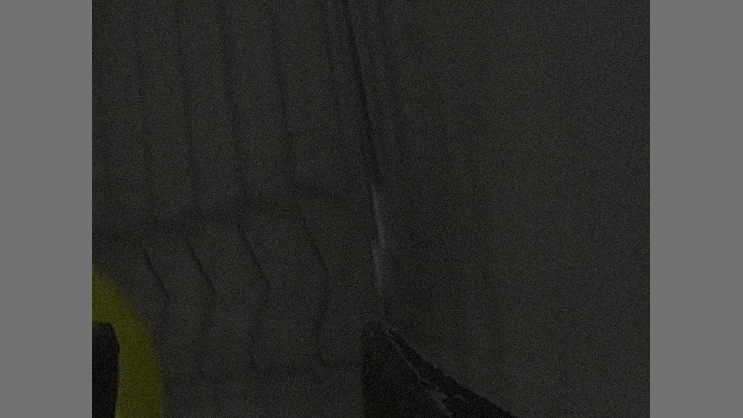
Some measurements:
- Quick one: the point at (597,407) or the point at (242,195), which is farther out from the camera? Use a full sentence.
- Of the point at (242,195) and the point at (597,407), the one with the larger depth is the point at (242,195).
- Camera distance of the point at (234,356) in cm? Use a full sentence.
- Seen from the camera, the point at (234,356) lies at a depth of 43.8 centimetres.
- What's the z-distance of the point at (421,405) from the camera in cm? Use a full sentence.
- In this image, the depth of the point at (421,405) is roughly 10.1 centimetres.
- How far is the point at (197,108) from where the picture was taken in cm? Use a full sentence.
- The image puts the point at (197,108) at a depth of 46.6 centimetres.
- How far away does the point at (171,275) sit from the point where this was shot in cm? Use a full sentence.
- The distance from the camera to the point at (171,275) is 45.8 centimetres.
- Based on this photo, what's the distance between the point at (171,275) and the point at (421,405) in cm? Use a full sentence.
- From the point at (171,275) to the point at (421,405) it is 37.9 centimetres.
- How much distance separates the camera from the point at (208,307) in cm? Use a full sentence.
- From the viewpoint of this photo, the point at (208,307) is 44.7 centimetres away.
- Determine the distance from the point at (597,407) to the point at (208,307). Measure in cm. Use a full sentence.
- The point at (597,407) and the point at (208,307) are 21.6 centimetres apart.
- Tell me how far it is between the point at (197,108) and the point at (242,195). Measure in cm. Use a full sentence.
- The Euclidean distance from the point at (197,108) to the point at (242,195) measures 6.4 centimetres.
